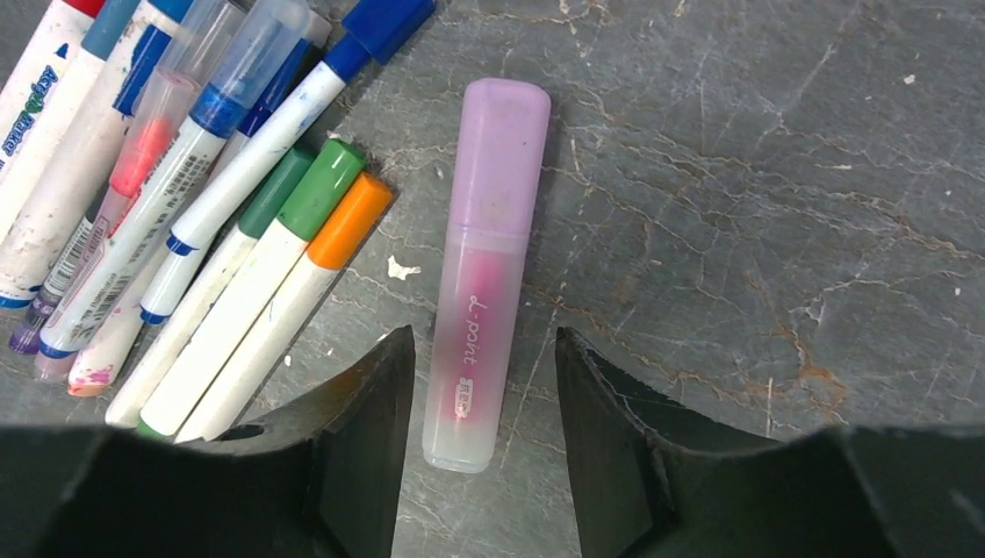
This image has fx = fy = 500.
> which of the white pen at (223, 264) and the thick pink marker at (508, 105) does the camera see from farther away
Of the white pen at (223, 264) and the thick pink marker at (508, 105), the one sitting further away is the white pen.
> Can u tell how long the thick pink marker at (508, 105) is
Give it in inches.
The physical length of the thick pink marker at (508, 105) comes to roughly 4.6 inches.
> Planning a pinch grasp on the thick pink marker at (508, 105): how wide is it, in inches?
For the thick pink marker at (508, 105), the width is 0.9 inches.
